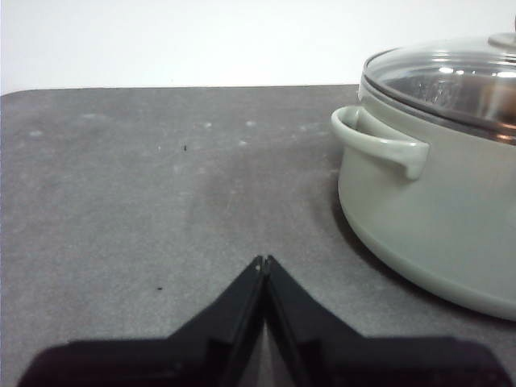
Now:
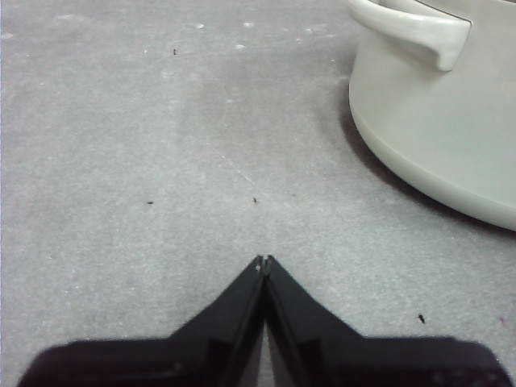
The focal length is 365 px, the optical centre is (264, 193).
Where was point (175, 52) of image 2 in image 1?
[185, 148]
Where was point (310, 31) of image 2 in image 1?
[304, 129]
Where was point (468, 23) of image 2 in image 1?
[428, 145]
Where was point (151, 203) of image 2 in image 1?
[160, 289]
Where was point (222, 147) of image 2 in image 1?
[226, 235]
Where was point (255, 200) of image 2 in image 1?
hidden
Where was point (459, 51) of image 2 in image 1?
[423, 164]
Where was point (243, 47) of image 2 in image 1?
[245, 143]
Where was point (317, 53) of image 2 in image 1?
[310, 149]
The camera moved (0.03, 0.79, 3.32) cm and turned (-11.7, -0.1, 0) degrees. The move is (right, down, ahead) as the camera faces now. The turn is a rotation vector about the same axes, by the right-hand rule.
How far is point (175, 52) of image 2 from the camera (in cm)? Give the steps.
Same point in image 1: (185, 148)
Lens distortion: small
Without the rotation = (185, 148) rotated by (11.7, 0.1, 0) degrees = (182, 69)
Disparity in y = 69 - 52 = 17 px
Pixels from centre = 69 - 193 = -124 px
Depth = (focal length * move down - pixels from centre * move ahead) / disparity = (365 * 0.79 - (-124) * 3.32) / 17 = (288.35 - (-411.68)) / 17 = 700.03 / 17 = 41.2 cm
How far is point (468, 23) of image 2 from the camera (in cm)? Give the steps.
Same point in image 1: (428, 145)
Lens distortion: small
Without the rotation = (428, 145) rotated by (11.7, 0.1, 0) degrees = (437, 66)
Disparity in y = 66 - 23 = 43 px
Pixels from centre = 66 - 193 = -127 px
Depth = (focal length * move down - pixels from centre * move ahead) / disparity = (365 * 0.79 - (-127) * 3.32) / 43 = (288.35 - (-421.64)) / 43 = 709.99 / 43 = 16.5 cm
